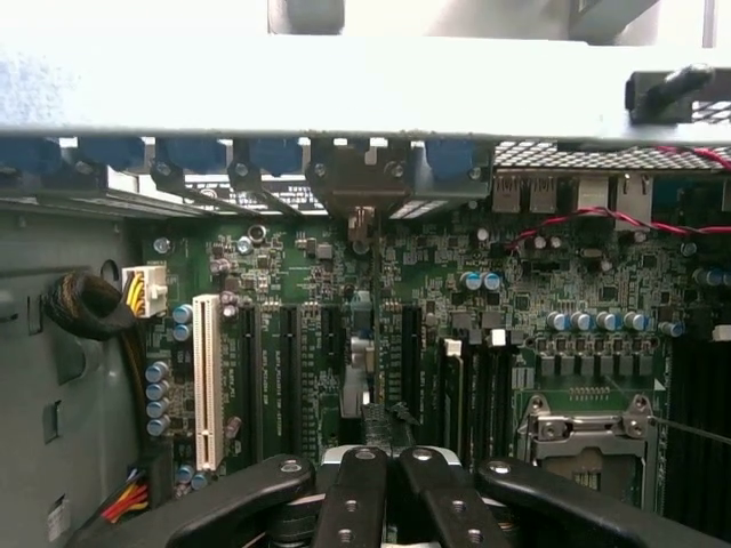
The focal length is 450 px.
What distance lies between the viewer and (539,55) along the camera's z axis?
0.077 metres

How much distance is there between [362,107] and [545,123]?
0.105 feet

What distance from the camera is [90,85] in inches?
2.96

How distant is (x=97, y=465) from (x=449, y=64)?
21.8cm

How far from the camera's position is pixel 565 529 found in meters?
0.087

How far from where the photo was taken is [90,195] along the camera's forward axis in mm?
126

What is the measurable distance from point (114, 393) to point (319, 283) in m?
0.111

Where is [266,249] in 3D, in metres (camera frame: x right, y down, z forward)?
(-0.050, -0.015, 0.228)

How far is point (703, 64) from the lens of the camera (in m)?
0.068

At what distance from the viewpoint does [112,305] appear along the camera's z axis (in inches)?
7.41

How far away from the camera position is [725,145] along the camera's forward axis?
0.081 m

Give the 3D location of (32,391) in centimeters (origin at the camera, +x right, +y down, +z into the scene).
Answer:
(-11.9, 4.0, 16.0)

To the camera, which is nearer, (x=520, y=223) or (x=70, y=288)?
(x=70, y=288)

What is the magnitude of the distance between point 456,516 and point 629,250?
0.203m

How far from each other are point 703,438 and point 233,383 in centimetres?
25.2

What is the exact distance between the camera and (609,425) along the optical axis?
0.235m

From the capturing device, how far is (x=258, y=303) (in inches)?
9.01

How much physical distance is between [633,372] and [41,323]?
271mm

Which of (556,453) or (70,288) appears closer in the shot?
(70,288)

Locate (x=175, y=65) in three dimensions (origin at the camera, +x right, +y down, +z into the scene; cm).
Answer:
(-3.2, -3.6, 7.5)

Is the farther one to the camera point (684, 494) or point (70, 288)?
point (684, 494)
